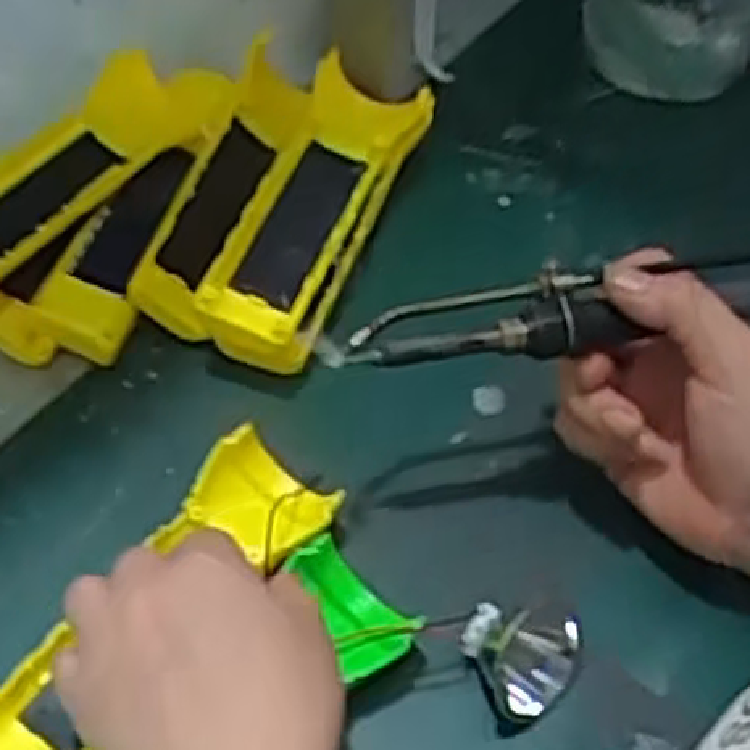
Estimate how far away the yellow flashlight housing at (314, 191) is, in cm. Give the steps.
Edge pixels: (371, 97), (234, 360)
True size: about 13.1 cm
Apparent size = sqrt((371 - 234)^2 + (360 - 97)^2) = 297 px
Focal length: about 1220 px
Depth = focal length * true size / apparent size = 1220 * 13.1 / 297 = 53.8 cm
